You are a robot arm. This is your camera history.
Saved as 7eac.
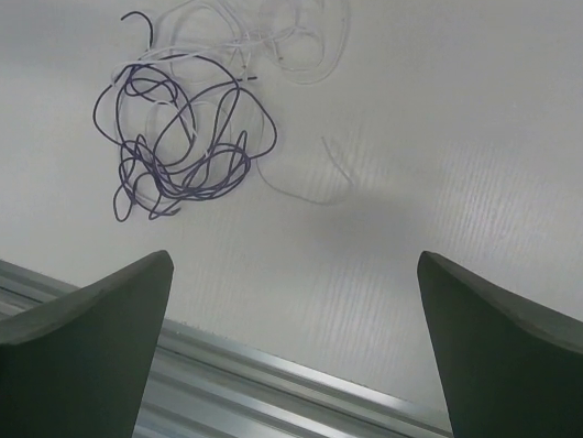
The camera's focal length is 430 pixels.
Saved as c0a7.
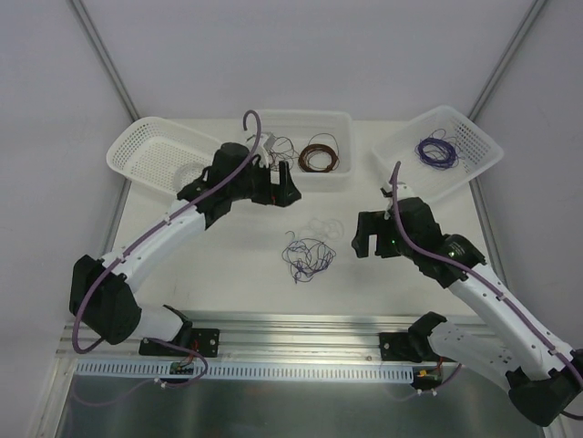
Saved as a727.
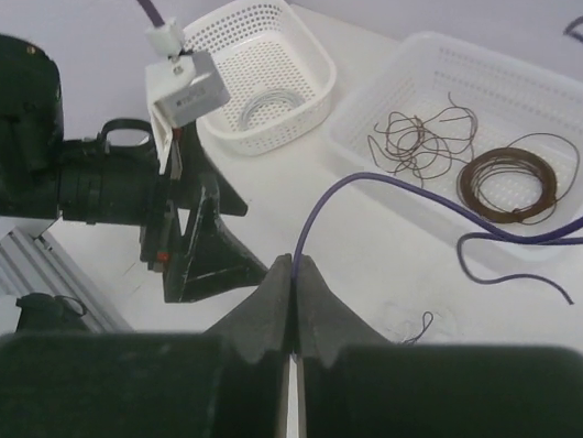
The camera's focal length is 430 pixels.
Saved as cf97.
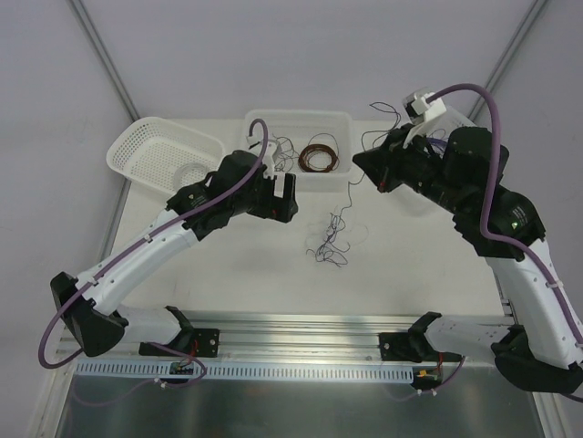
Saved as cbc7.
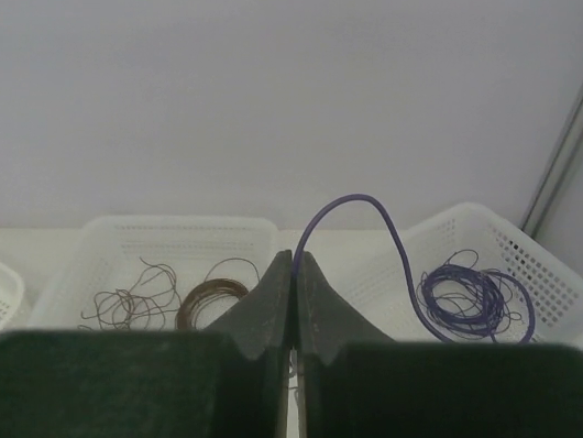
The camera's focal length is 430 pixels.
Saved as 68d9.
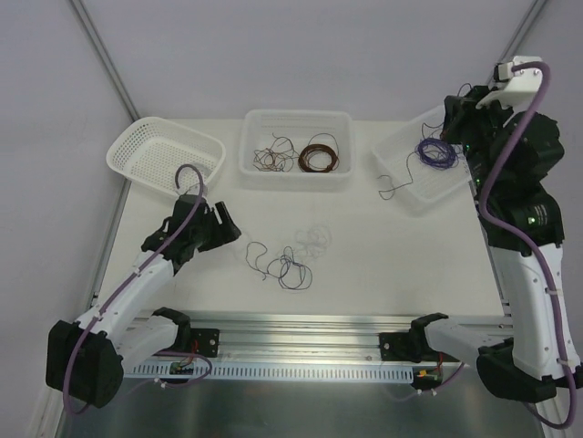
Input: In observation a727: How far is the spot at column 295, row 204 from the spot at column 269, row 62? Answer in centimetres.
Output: 34.6 centimeters
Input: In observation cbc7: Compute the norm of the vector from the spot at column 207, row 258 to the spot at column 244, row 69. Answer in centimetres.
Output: 34.6 centimeters
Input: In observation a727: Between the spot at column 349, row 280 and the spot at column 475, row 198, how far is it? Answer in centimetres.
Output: 21.4 centimeters
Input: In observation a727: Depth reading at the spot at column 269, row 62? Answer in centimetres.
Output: 87.1 centimeters
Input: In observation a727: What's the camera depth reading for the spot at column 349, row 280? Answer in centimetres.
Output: 61.1 centimeters
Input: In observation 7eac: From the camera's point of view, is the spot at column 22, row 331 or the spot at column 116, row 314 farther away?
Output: the spot at column 116, row 314
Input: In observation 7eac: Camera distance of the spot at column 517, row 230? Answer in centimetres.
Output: 29.1 centimeters
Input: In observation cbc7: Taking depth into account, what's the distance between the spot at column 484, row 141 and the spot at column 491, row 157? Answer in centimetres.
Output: 3.5 centimeters
